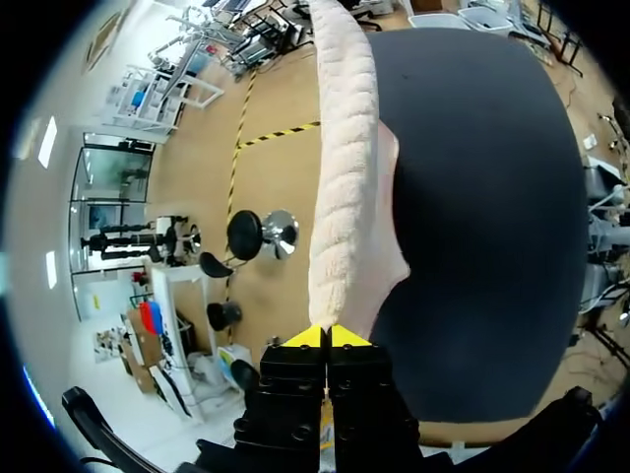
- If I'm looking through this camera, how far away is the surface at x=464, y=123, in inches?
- 12.9in from the camera.
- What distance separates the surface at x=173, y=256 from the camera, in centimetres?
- Somewhere near 211.5cm.
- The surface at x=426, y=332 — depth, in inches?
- Maybe 15.4in.
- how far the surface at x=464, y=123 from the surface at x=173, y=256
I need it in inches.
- 112.3in or so.
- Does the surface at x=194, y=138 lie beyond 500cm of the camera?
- No.
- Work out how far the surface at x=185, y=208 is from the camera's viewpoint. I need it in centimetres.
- Maybe 218.4cm.
